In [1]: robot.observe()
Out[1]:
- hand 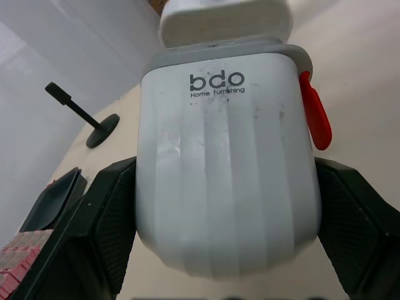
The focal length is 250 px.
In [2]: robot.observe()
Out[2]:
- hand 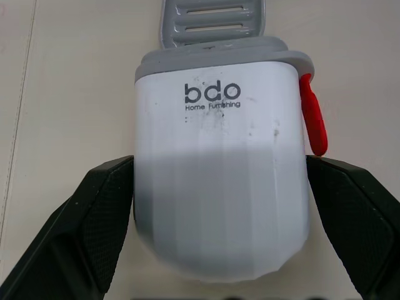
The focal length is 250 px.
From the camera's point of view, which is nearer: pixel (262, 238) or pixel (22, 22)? pixel (262, 238)
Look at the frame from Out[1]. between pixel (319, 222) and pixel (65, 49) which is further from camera pixel (65, 49)
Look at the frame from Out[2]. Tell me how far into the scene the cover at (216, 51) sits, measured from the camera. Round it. ~9 cm
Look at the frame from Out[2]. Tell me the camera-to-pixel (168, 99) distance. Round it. ~9 cm
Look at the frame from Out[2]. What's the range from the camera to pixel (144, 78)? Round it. ~9 cm
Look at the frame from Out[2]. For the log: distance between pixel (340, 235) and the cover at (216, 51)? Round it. ~7 cm
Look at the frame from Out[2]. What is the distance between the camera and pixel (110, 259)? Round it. ~7 cm
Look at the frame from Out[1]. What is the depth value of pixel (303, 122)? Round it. ~8 cm
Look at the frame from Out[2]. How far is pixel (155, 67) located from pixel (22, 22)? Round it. ~13 cm
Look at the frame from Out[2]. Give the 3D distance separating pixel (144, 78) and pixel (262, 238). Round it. ~7 cm
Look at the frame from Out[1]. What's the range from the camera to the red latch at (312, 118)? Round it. ~10 cm
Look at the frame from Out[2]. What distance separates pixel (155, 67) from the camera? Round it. ~9 cm
